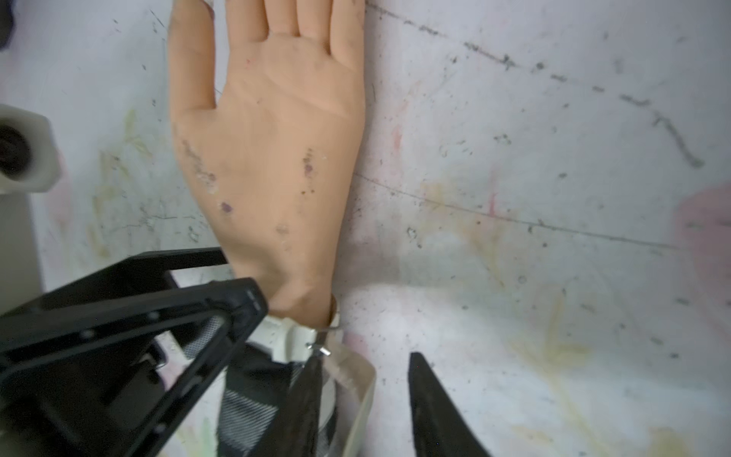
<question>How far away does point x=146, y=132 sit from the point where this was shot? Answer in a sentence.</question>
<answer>Relative to the camera, point x=146, y=132 sits at a depth of 21.1 cm.</answer>
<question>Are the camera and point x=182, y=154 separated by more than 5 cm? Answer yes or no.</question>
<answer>yes</answer>
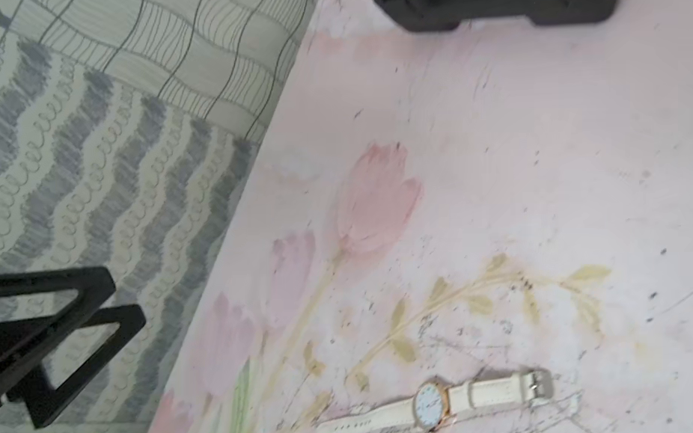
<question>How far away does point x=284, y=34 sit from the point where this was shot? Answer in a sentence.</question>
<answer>Relative to the camera, point x=284, y=34 sits at a depth of 72.1 cm.</answer>
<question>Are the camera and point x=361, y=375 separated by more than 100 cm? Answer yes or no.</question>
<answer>no</answer>
